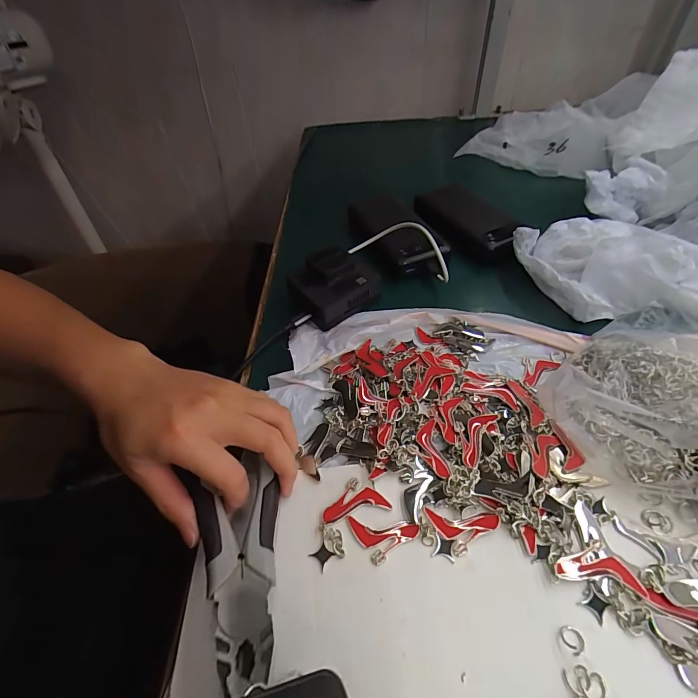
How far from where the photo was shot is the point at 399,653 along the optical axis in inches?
7.91

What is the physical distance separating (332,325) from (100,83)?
2.974ft

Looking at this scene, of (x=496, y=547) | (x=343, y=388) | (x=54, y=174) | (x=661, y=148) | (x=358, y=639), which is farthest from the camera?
(x=54, y=174)

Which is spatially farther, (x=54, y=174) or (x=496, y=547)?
(x=54, y=174)

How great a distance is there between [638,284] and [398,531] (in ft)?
0.993

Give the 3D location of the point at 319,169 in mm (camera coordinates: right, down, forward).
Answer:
(-84, -505, 1023)

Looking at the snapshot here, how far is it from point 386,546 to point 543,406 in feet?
0.542

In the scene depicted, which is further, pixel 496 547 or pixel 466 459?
pixel 466 459

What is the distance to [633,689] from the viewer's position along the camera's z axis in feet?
0.604

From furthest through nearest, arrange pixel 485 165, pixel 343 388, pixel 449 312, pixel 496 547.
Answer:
1. pixel 485 165
2. pixel 449 312
3. pixel 343 388
4. pixel 496 547

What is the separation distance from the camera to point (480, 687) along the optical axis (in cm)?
18.9

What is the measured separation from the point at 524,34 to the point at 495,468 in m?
0.792

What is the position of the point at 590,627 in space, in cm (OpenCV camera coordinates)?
(13.3, 15.3, 20.1)

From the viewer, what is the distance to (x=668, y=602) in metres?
0.204

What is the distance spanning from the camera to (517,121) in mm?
607

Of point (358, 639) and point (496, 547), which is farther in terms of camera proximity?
point (496, 547)

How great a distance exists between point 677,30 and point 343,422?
0.964m

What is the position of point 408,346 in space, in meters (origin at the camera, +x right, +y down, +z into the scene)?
(0.056, -0.003, 0.343)

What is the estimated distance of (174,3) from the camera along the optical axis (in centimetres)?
65.7

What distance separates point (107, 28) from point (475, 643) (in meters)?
1.117

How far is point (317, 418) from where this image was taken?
303 millimetres

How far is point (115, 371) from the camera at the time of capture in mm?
253

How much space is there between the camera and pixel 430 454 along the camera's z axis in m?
0.270
